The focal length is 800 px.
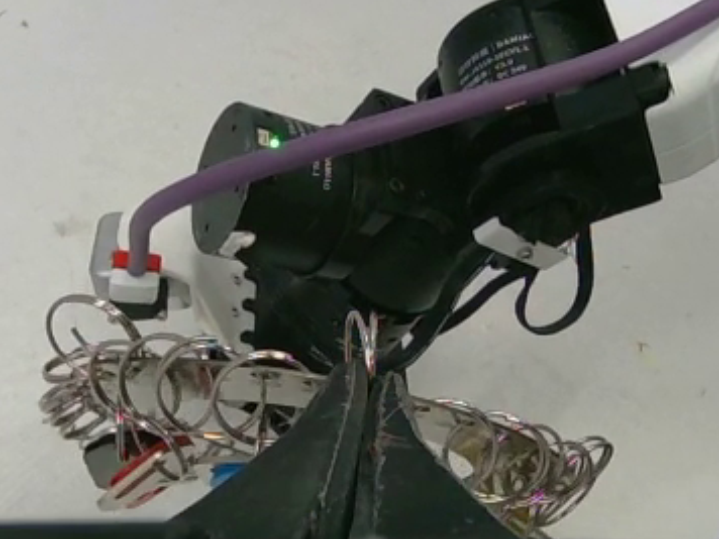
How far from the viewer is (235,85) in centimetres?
60.1

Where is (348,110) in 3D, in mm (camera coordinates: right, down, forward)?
(-8, -119, 602)

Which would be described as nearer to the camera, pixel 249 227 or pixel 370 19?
pixel 249 227

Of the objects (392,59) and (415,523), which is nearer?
(415,523)

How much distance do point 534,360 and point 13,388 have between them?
0.319m

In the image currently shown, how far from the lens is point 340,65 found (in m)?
0.624

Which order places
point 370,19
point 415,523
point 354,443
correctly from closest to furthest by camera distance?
point 415,523
point 354,443
point 370,19

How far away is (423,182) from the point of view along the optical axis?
280mm

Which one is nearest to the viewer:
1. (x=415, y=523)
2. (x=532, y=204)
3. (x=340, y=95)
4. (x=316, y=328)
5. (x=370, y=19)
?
(x=415, y=523)

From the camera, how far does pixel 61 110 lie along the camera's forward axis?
0.573 metres

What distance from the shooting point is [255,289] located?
0.344 metres

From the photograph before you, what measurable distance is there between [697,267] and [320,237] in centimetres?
38.1

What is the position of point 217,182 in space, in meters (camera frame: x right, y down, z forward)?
(-0.044, -0.027, 0.252)

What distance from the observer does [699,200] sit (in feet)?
1.954

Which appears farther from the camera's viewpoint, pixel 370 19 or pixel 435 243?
pixel 370 19

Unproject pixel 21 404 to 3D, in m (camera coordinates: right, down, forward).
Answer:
(-0.195, 0.078, 0.462)

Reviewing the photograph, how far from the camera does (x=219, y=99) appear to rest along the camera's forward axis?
593 millimetres

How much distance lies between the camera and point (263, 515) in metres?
0.080

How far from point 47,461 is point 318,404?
0.378m

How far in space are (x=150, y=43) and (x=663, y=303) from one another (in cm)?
42.4

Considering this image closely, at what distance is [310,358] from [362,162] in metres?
0.100

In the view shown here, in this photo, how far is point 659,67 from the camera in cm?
23.8

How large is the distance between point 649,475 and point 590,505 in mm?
46
